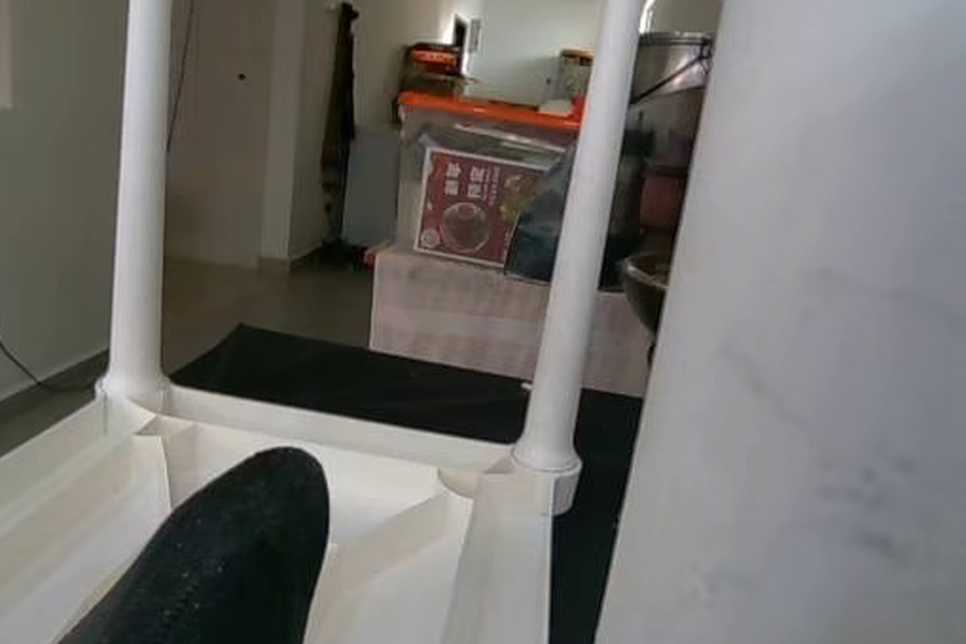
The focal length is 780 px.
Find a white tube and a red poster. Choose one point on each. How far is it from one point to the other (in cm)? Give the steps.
White tube: at (135, 370), depth ≈ 58.1 cm
Red poster: at (476, 196), depth ≈ 133.6 cm
Gap across the image ≈ 33.4 cm
Depth gap = 133.6 - 58.1 = 75.5 cm
Total distance = √(gap across the image² + depth gap²) = √(33.4² + 75.5²) = 82.6 cm
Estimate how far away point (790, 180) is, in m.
0.11
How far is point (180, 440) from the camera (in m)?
0.53
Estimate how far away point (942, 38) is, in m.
0.09
